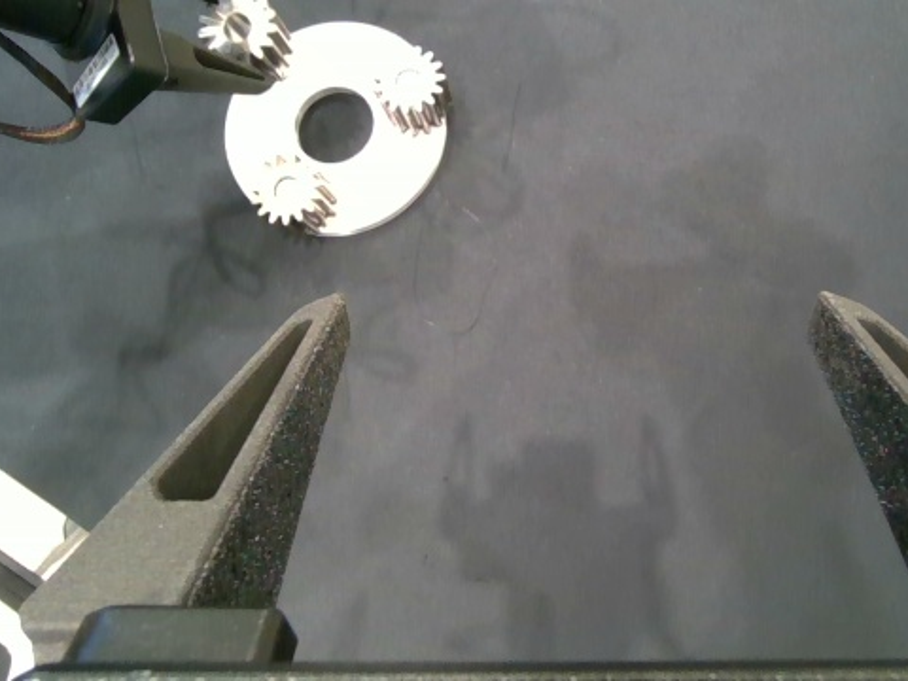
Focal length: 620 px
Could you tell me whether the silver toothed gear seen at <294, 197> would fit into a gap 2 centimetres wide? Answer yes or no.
No.
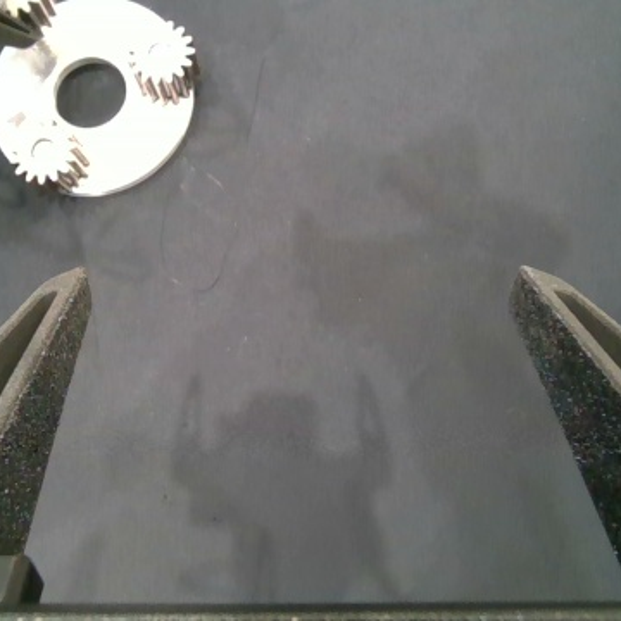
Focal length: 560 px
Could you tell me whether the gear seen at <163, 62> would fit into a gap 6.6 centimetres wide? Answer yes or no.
Yes.
